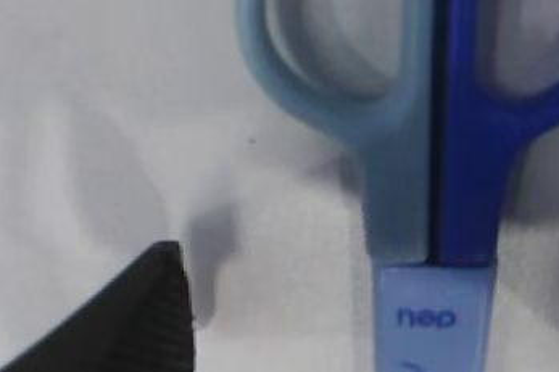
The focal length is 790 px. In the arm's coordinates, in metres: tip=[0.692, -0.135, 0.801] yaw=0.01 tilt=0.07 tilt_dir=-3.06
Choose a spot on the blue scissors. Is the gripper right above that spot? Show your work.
Blue scissors: pixel (434, 176)
Where the gripper would land: (380, 260)
Error right in the image ≈ 0.008 m
Error up in the image ≈ 0.016 m
Image right, in the arm's axes = (cos(yaw), sin(yaw)) = (cos(0.01), sin(0.01)) = (1.000, 0.010)
Image up, in the arm's axes = (-sin(yaw), cos(yaw)) = (-0.010, 1.000)
Move = error right × image right + error up × image up = 0.008 × (1.000, 0.010) + 0.016 × (-0.010, 1.000) = (0.008, 0.016) m
New position = tip + move = (0.692, -0.135) + (0.008, 0.016) = (0.700, -0.119) m
Length of the move = √(0.008² + 0.016²) = 0.018 m
Lined up (within 0.02 m)? 0.018 < 0.02, so yes
